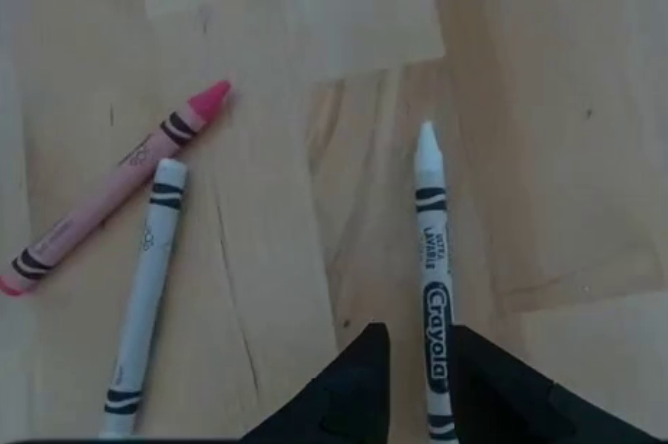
To grab the white crayon at pixel (433, 330) from the side while staying clear of the pink crayon at pixel (109, 186), approach from its left or right side, camera's view?
Answer:
Right
Shifting the gripper to the camera's left: is that moving closer to the pink crayon at pixel (109, 186)?
Answer:
Yes
